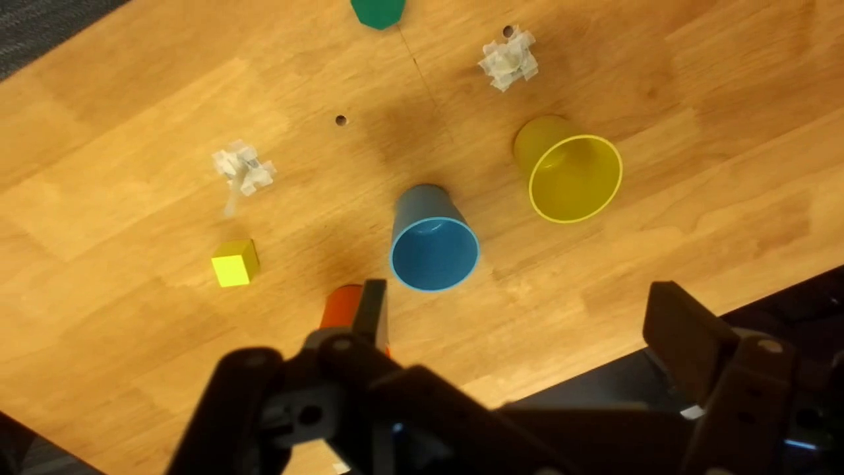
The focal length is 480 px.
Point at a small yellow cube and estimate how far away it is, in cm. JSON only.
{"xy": [233, 264], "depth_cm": 45.6}
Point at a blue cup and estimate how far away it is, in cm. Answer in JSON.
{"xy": [436, 256], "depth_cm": 45.9}
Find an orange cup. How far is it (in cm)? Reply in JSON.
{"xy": [339, 308], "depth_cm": 48.1}
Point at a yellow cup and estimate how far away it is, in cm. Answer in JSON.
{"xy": [575, 178], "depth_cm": 43.5}
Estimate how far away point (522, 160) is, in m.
0.415
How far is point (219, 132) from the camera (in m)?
0.417
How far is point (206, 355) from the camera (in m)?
0.551
